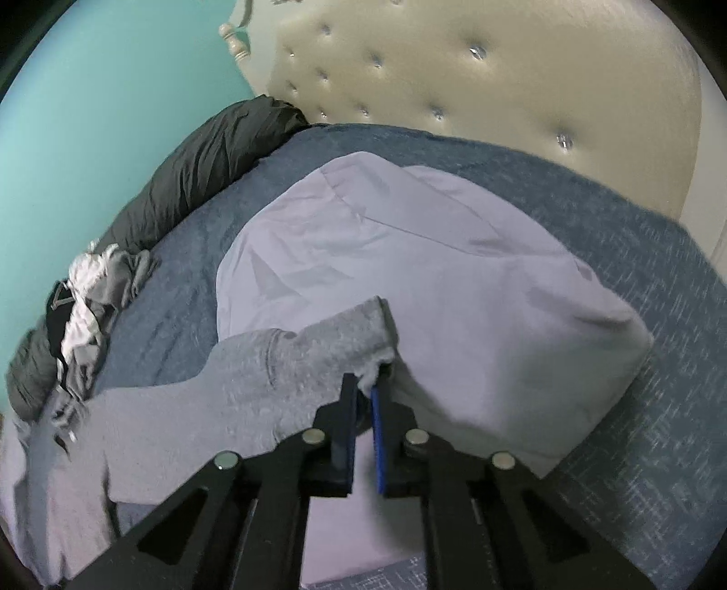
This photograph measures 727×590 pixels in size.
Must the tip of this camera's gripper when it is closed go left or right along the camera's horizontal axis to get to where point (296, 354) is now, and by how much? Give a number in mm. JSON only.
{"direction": "left", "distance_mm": 40}

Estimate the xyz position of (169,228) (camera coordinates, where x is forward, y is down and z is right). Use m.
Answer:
(0.643, -0.236, -0.560)

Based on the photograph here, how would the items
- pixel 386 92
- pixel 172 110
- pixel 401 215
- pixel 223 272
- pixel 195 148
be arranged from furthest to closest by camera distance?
pixel 172 110, pixel 195 148, pixel 386 92, pixel 223 272, pixel 401 215

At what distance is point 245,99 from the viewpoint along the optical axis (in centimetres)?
81.1

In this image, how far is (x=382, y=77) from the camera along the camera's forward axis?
0.331m

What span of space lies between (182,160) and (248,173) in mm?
210

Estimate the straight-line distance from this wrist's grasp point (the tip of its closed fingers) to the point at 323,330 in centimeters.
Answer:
4.4

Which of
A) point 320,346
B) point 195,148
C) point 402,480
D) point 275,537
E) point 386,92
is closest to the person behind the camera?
point 275,537

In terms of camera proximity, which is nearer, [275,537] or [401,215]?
[275,537]

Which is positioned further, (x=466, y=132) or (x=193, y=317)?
(x=193, y=317)

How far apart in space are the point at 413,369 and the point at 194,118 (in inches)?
47.56

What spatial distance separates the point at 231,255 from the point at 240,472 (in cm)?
25.9

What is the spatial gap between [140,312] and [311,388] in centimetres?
56.4

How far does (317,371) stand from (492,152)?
1.022 ft

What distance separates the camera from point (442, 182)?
0.627 feet

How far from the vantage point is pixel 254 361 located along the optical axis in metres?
0.174

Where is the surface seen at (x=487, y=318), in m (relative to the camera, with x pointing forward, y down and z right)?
(0.124, 0.004, 0.060)

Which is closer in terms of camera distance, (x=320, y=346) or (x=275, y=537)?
(x=275, y=537)

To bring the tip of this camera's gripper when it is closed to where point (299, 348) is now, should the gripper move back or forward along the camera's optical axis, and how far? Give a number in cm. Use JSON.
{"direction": "forward", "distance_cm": 3.1}

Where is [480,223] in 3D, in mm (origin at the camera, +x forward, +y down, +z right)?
(149, -51, 70)

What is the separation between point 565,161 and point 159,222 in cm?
89.5

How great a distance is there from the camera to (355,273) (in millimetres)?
176

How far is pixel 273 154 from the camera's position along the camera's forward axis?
635mm

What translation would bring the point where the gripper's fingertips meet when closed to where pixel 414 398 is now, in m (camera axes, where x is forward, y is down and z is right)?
(-0.002, 0.006, 0.024)

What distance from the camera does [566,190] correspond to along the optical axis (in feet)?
0.644

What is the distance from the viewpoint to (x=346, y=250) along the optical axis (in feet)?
0.628

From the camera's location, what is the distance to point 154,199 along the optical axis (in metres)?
0.584
